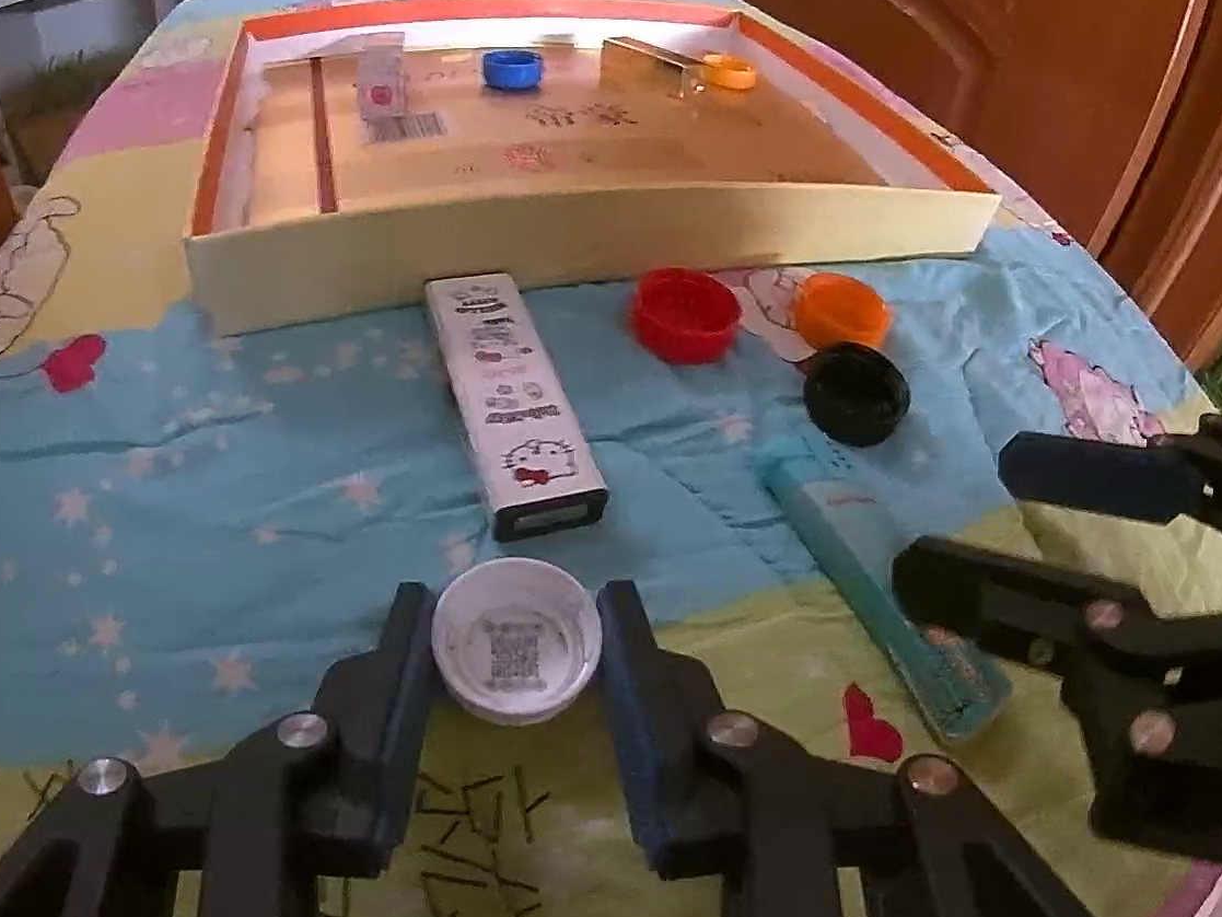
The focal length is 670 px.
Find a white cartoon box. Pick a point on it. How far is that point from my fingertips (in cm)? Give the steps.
Where the fingertips would meet: pixel (518, 604), depth ≈ 13.1 cm
White cartoon box: pixel (516, 409), depth ≈ 15.1 cm
Forward = object depth - fingertip depth = 15.1 - 13.1 = 2.0 cm
Right of the fingertips ≈ 0.0 cm
Down from the fingertips ≈ -3.9 cm
Total distance = sqrt(forward^2 + right^2 + down^2) = sqrt(2.0^2 + 0.0^2 + (-3.9)^2) = 4.4 cm
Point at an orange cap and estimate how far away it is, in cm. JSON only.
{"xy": [841, 311], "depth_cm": 18.9}
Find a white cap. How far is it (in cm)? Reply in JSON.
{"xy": [516, 656], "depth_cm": 11.6}
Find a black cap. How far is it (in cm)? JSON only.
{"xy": [856, 393], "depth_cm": 16.4}
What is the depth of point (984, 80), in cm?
51.8
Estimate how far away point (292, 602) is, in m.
0.126
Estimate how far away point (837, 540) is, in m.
0.136
